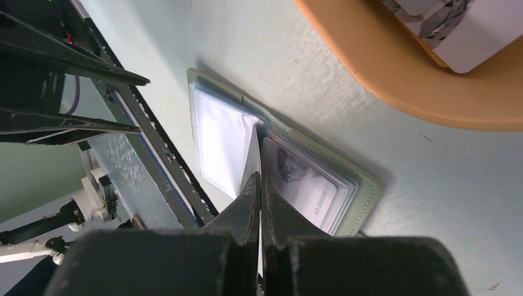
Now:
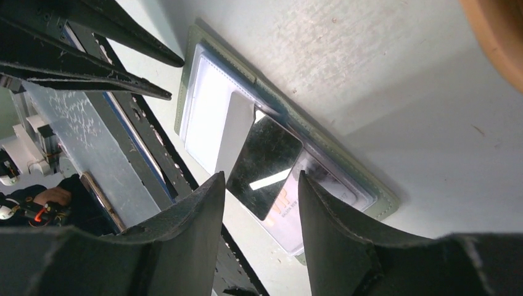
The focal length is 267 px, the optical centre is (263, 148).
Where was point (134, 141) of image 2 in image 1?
[169, 182]
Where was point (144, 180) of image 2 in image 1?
[179, 218]
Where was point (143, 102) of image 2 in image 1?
[172, 146]
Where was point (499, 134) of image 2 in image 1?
[444, 140]
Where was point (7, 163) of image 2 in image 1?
[75, 211]
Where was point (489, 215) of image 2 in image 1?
[461, 220]
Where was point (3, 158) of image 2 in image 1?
[73, 208]
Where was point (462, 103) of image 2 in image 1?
[406, 116]
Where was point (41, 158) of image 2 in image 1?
[102, 205]
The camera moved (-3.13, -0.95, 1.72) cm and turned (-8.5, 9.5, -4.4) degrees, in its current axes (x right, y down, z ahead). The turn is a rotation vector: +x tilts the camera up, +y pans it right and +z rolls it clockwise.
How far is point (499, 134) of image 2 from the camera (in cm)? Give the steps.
In image 1: (444, 140)
Lens distortion: small
With the camera's turn undone = (444, 140) rotated by (8.5, -9.5, 4.4) degrees = (389, 114)
Disparity in x = 389 - 499 = -110 px
Pixels from centre = 389 - 263 = 126 px
Depth = (focal length × move right - pixels from centre × move ahead) / disparity = (267 × (-3.13) - 126 × 1.72) / (-110) = (-835.71 - 216.72) / (-110) = -1052.43 / (-110) = 9.6 cm
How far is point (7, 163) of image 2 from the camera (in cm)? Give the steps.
In image 1: (75, 211)
Lens distortion: small
With the camera's turn undone = (75, 211) rotated by (8.5, -9.5, 4.4) degrees = (1, 158)
Disparity in x = 1 - 7 = -6 px, too small to triangulate
Depth ≈ 79.8 cm
